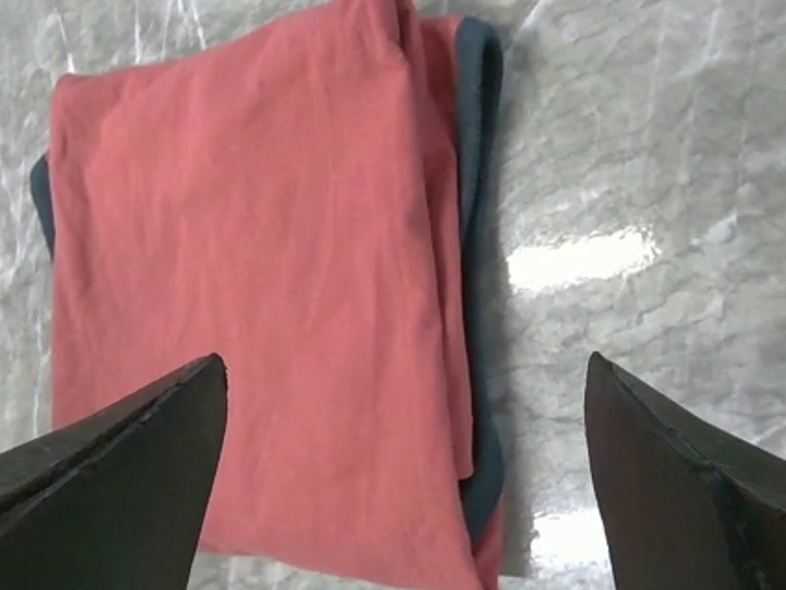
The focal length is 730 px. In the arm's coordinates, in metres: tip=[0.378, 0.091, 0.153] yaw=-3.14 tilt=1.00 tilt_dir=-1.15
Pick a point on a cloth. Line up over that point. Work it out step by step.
Cloth: at (257, 202)
Spot straight below the gripper: (620, 337)
Gap right in the image ≈ -0.149 m
Gap up in the image ≈ 0.055 m
Image right, in the arm's axes = (cos(yaw), sin(yaw)) = (cos(-3.14), sin(-3.14)) = (-1.000, -0.002)
Image up, in the arm's axes = (-sin(yaw), cos(yaw)) = (0.002, -1.000)
Move = gap right × image right + gap up × image up = -0.149 × (-1.000, -0.002) + 0.055 × (0.002, -1.000) = (0.149, -0.055) m
Target = tip + move = (0.378, 0.091) + (0.149, -0.055) = (0.527, 0.036) m
Distance to move = √(0.149² + (-0.055)²) = 0.159 m
Already lined up (within 0.02 m)? 0.159 ≥ 0.02, so no
